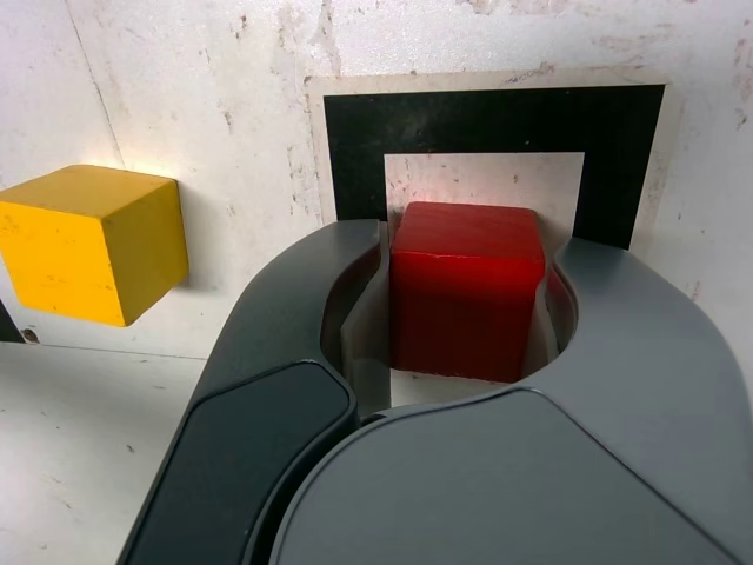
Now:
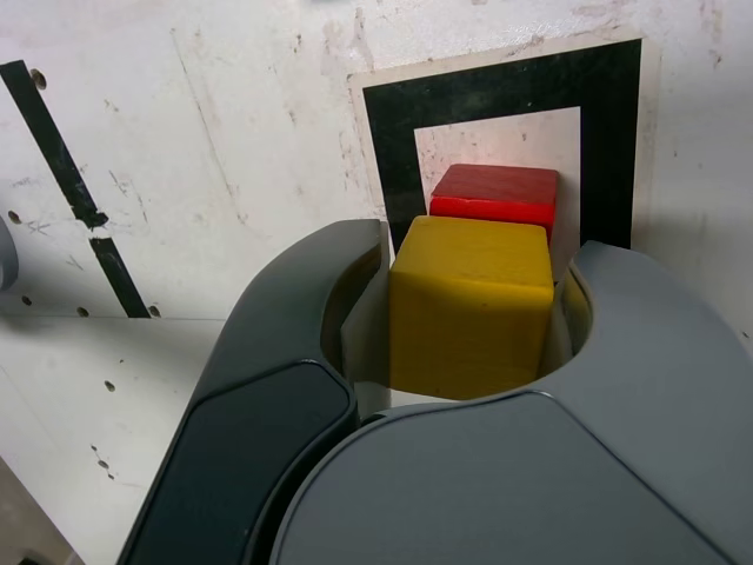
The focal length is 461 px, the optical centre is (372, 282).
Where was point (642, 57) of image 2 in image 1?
[663, 105]
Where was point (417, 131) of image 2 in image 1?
[387, 156]
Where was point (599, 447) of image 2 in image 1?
on the gripper
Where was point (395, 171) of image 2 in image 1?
[356, 201]
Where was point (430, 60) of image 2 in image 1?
[413, 73]
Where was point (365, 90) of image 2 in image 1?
[327, 98]
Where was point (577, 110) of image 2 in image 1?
[580, 156]
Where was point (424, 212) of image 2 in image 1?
hidden
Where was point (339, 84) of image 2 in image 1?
[293, 86]
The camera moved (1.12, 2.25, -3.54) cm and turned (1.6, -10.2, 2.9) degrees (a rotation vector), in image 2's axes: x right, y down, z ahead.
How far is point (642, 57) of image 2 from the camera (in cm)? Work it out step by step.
In image 1: (663, 105)
Lens distortion: small
Without the rotation = (663, 105) rotated by (-1.6, 10.2, -2.9) degrees = (778, 77)
Disparity in x = 778 − 642 = 136 px
Pixels from centre = 778 − 372 = 406 px
Depth = (focal length × move right − pixels from centre × move ahead) ÷ disparity = (461 × 1.12 − 406 × (-3.54)) ÷ 136 = (516.32 − (-1437.24)) ÷ 136 = 1953.56 ÷ 136 = 14.4 cm
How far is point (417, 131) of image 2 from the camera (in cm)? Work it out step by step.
In image 1: (387, 156)
Lens distortion: small
Without the rotation = (387, 156) rotated by (-1.6, 10.2, -2.9) degrees = (464, 165)
Disparity in x = 464 − 417 = 47 px
Pixels from centre = 464 − 372 = 92 px
Depth = (focal length × move right − pixels from centre × move ahead) ÷ disparity = (461 × 1.12 − 92 × (-3.54)) ÷ 47 = (516.32 − (-325.68)) ÷ 47 = 842 ÷ 47 = 17.9 cm
